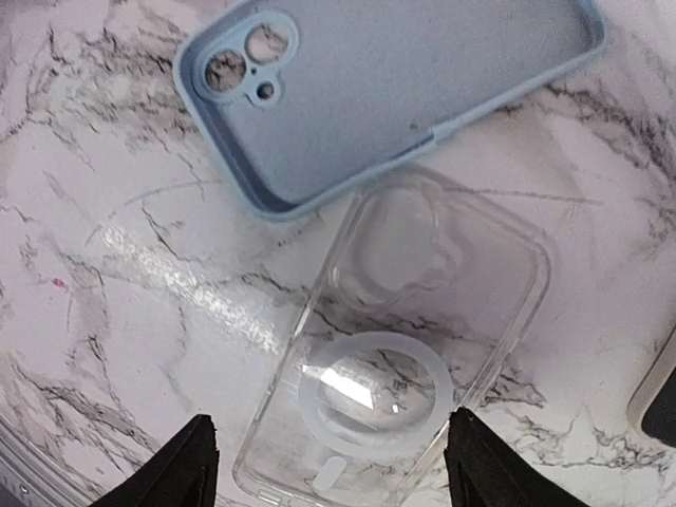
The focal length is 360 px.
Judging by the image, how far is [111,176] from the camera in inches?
5.05

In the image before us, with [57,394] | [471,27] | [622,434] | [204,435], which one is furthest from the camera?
[57,394]

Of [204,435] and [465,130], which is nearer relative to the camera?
[204,435]

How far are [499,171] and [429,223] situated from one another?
3.1 cm

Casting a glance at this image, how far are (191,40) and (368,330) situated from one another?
0.12 meters

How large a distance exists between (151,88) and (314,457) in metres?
0.17

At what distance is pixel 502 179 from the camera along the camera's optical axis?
0.12 m

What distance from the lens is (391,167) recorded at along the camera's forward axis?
0.381 feet

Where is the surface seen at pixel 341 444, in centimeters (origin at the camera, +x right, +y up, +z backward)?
(0.5, -8.1, -13.9)

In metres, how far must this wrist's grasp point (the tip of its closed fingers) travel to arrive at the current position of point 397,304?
0.05

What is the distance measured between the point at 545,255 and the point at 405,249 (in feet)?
0.18

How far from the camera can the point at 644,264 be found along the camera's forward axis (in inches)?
4.47

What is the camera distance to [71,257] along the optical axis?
0.14m

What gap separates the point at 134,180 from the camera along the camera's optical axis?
5.02 inches

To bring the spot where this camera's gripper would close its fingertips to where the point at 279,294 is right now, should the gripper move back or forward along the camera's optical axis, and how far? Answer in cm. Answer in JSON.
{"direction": "forward", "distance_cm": 3.6}

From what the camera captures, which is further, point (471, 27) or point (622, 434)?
point (622, 434)

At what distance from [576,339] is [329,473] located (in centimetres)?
12.1

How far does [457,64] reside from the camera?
110 millimetres

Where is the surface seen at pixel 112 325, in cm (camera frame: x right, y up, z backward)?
(-9.6, -3.3, -14.0)

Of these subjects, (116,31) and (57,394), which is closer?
(116,31)

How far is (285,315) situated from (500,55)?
0.12m

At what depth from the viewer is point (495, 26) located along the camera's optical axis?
10.5 centimetres

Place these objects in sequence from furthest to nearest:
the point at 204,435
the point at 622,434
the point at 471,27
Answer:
the point at 622,434 → the point at 471,27 → the point at 204,435

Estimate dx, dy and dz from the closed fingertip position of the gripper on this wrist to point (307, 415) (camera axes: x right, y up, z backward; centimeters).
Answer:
(-1.0, -1.5, -4.4)

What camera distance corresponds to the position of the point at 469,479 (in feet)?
0.25

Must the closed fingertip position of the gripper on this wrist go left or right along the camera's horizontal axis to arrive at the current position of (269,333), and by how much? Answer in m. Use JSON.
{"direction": "left", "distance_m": 0.023}

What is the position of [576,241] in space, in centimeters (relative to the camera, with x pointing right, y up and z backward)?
(9.3, 0.4, -11.6)
